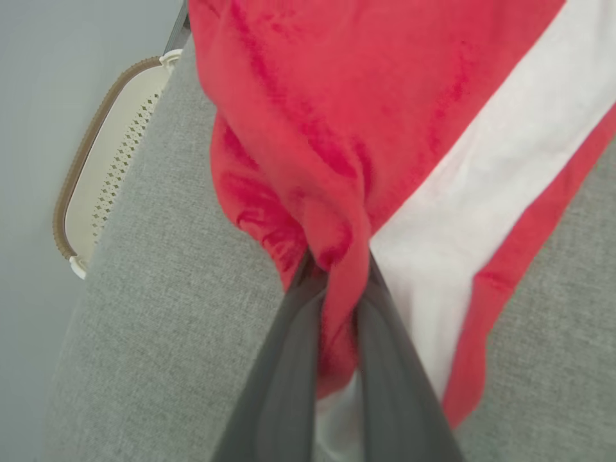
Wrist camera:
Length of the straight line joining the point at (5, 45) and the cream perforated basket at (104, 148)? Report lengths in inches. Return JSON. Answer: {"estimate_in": 6.0}
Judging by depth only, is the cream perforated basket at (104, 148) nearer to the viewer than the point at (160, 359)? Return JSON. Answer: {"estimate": false}
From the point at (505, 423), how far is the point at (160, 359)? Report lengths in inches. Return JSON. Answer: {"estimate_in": 5.2}
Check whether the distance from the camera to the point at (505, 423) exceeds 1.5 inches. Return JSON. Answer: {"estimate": true}
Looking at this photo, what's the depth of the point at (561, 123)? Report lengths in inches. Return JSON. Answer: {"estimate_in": 4.2}
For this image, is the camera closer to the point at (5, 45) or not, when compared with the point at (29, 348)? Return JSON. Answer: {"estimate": true}
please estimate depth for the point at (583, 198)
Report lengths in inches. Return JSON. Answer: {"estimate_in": 3.9}
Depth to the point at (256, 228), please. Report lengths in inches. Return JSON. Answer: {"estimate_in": 4.9}
